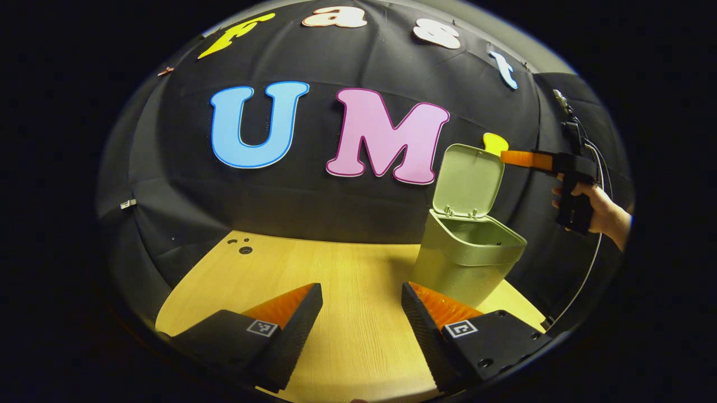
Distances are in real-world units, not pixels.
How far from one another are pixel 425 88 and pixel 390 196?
0.424 m

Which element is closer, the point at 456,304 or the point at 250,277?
the point at 456,304

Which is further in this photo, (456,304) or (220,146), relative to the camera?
(220,146)

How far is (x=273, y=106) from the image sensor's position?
0.385 meters

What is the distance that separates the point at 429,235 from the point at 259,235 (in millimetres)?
634

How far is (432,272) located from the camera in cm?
34.5

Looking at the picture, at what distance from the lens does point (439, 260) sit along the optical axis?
0.319 meters

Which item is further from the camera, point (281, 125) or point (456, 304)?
point (281, 125)

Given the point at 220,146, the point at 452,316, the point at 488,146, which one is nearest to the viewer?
the point at 452,316

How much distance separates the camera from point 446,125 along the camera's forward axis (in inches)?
18.32

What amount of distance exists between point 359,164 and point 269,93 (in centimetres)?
36.8

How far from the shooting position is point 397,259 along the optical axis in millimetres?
618

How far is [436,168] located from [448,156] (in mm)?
172

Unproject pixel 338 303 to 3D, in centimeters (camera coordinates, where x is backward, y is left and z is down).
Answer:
(-40.4, 5.2, 28.5)

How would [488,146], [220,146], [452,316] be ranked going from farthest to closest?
[488,146], [220,146], [452,316]

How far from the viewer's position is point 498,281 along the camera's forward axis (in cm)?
27.8

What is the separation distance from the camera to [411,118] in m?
0.451

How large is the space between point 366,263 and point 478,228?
1.257 ft

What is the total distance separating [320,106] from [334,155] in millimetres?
169

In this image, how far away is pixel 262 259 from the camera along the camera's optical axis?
20.46 inches

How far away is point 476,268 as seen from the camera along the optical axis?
0.847ft

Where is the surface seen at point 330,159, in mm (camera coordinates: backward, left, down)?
(-487, 80, -152)

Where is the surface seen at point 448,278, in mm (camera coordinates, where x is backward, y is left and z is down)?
(-286, -173, 155)
